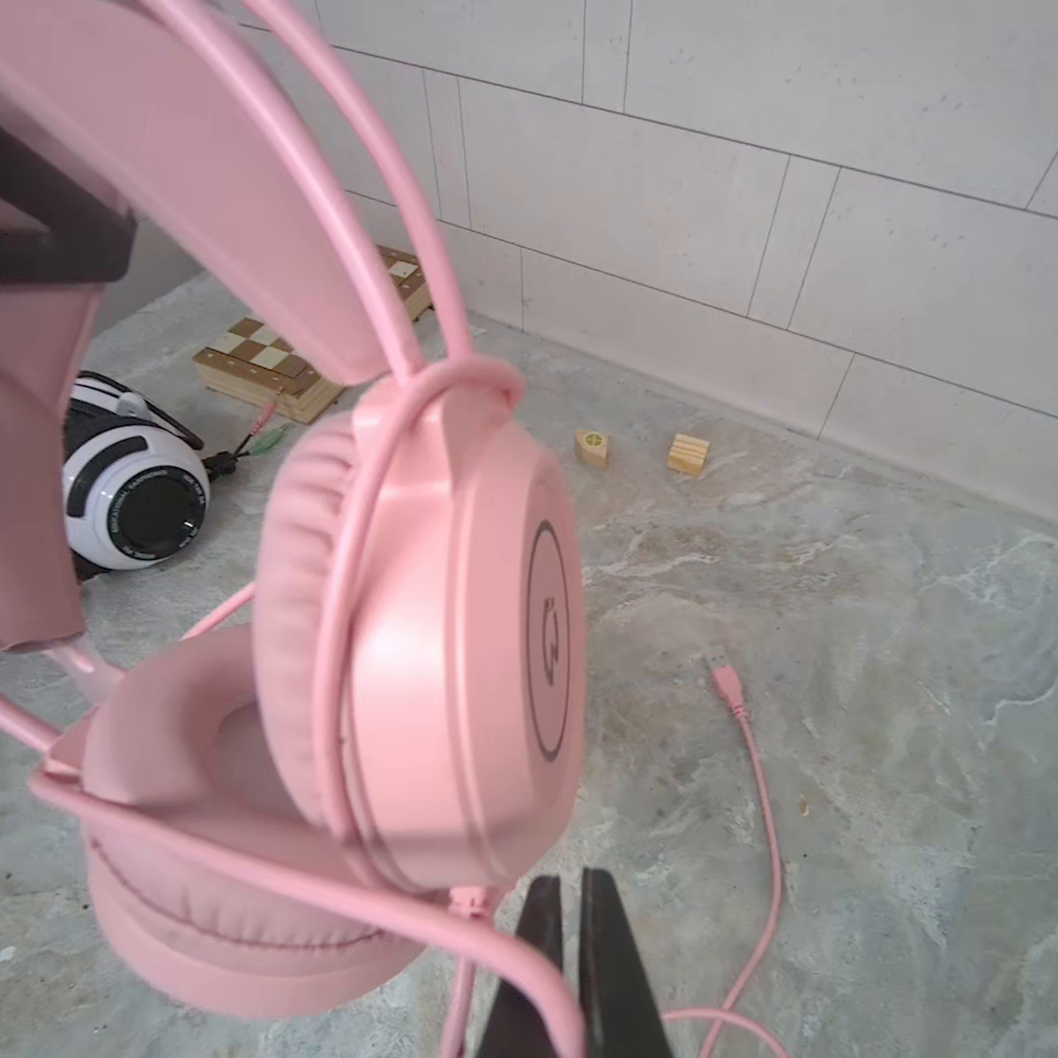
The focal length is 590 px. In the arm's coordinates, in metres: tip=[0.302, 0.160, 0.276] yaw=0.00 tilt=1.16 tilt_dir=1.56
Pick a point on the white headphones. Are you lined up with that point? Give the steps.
White headphones: at (137, 500)
Where the gripper would land, going straight down: (554, 1041)
Gap right in the image ~ -0.281 m
Gap up in the image ~ 0.271 m
Image right, in the arm's axes = (cos(yaw), sin(yaw)) = (cos(0.00), sin(0.00)) = (1.000, 0.000)
Image up, in the arm's axes = (-sin(yaw), cos(yaw)) = (0.000, 1.000)
Move = gap right * image right + gap up * image up = -0.281 * (1.000, 0.000) + 0.271 * (0.000, 1.000) = (-0.281, 0.271) m
Target = tip + move = (0.302, 0.160) + (-0.281, 0.271) = (0.021, 0.431) m
Length of the move = sqrt((-0.281)**2 + 0.271**2) = 0.390 m
Lined up (within 0.02 m)? 0.390 >= 0.02, so no
